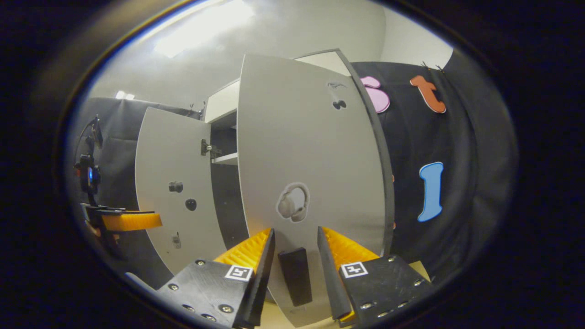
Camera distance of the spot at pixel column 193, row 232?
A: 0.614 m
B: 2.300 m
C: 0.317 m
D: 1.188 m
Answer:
C
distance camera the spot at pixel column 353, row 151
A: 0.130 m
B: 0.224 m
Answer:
B
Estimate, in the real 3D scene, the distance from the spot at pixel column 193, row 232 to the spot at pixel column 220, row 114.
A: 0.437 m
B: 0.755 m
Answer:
A
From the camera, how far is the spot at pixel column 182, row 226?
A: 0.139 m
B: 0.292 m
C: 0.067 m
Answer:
B
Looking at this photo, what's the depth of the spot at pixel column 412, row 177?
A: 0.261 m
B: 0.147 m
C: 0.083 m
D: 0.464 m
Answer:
D
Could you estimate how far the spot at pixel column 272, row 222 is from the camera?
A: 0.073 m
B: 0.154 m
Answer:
B
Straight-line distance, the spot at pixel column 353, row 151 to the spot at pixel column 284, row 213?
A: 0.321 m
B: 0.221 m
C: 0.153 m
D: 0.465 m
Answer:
C
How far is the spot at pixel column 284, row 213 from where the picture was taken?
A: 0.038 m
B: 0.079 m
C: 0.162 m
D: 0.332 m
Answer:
C
